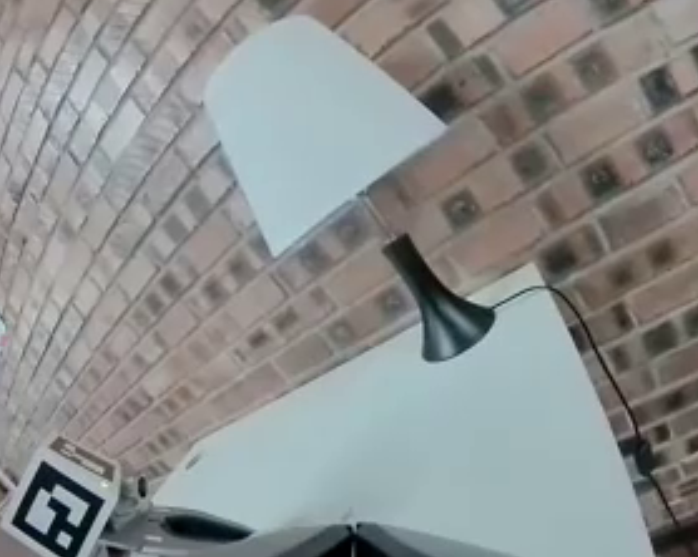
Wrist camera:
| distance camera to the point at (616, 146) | 39.7 cm |
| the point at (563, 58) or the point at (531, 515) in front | The point at (531, 515) |
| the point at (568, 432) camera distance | 20.4 cm |
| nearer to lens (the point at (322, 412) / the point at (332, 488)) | The point at (332, 488) |
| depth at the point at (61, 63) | 56.0 cm |
